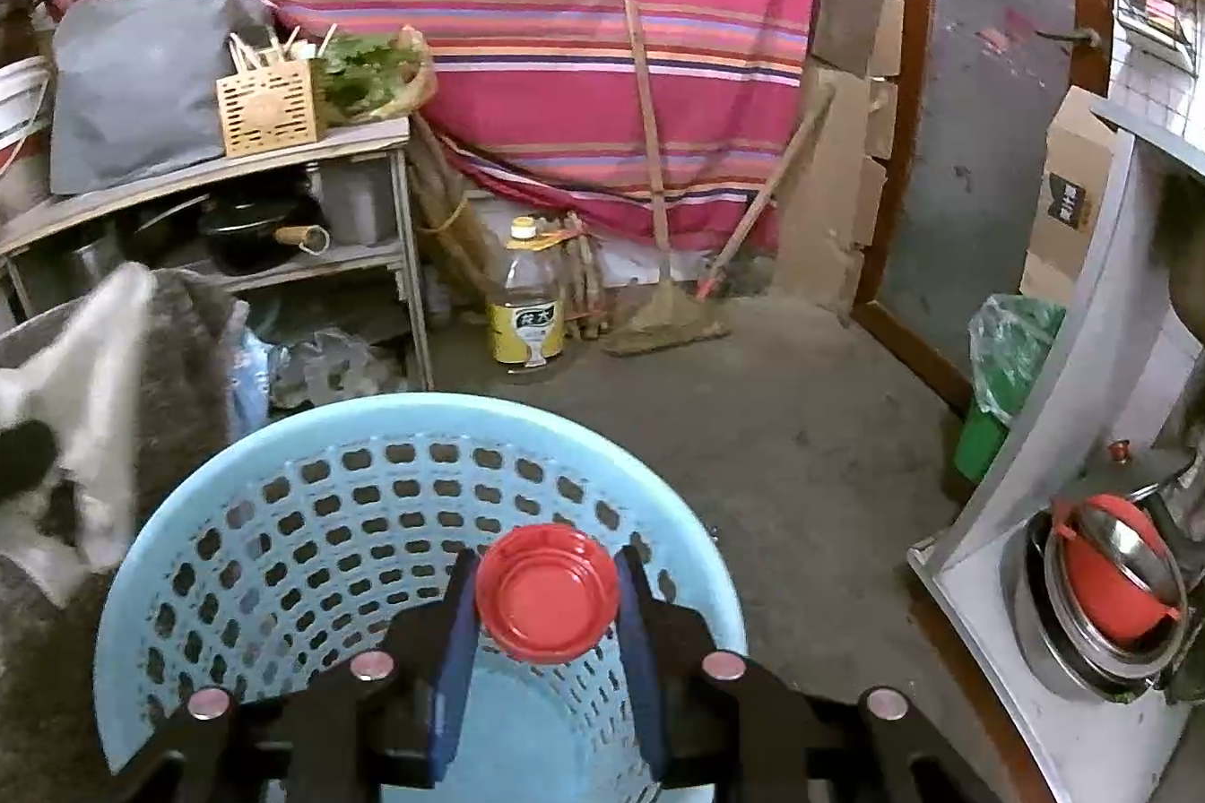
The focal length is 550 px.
For the oil bottle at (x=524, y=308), the stationary target, which direction must the light blue basket at (x=281, y=559) be moved horizontally in the image?

right

How does the red plastic lid compare with the oil bottle in distance from the camera? Answer closer or farther.

closer

To reach the light blue basket at (x=281, y=559), which way would the red plastic lid need to slide across the image, right or left?

left

i need to know: does the light blue basket at (x=281, y=559) go farther from the camera or closer to the camera when it's moved to the oil bottle?

farther

If the oil bottle is your reference, is the light blue basket at (x=281, y=559) up or down in this image?

down

Is the oil bottle too wide relative to a 10 inches gripper opening? (Y/N)

N

Picture-wise, does getting the oil bottle to the red plastic lid require moving it down or up?

down

